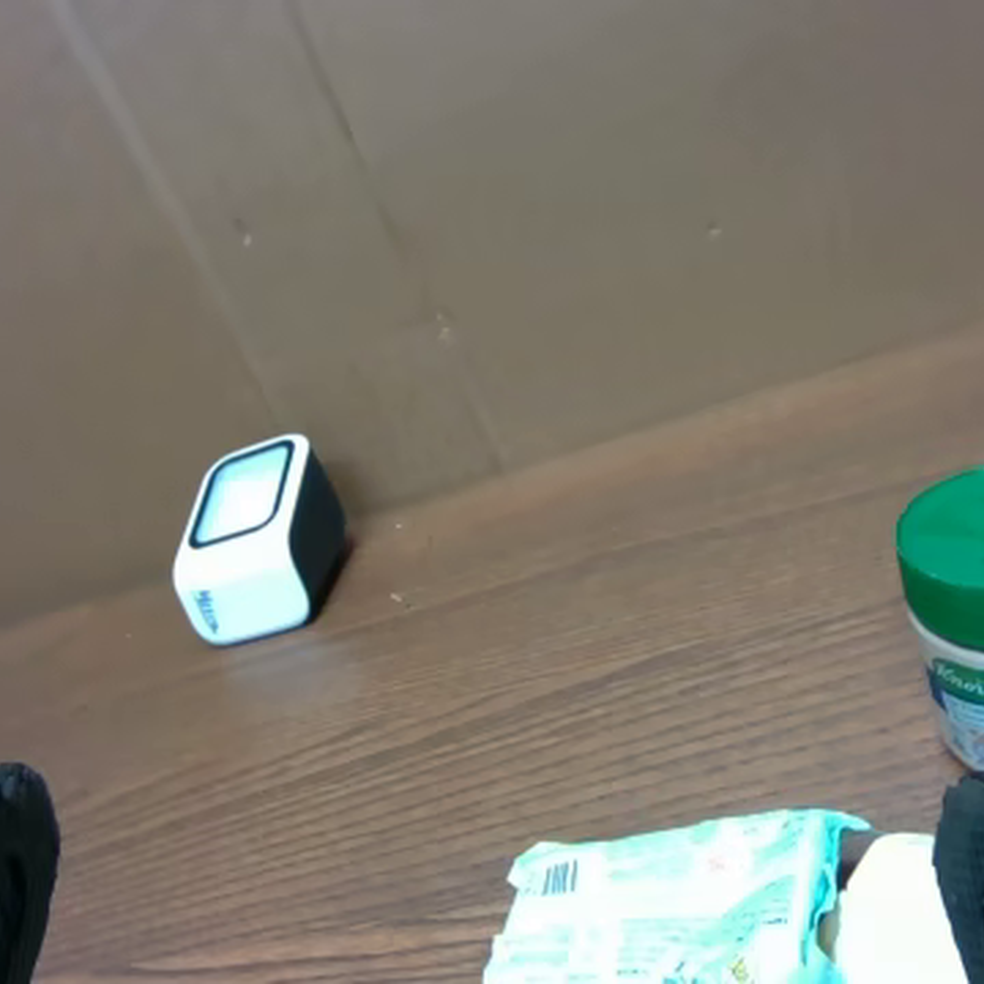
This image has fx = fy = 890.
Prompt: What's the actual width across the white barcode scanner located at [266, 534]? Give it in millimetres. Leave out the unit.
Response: 121

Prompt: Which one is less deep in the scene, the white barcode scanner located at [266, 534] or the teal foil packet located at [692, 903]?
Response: teal foil packet

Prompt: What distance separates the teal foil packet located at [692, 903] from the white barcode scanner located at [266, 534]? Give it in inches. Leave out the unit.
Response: 14.7

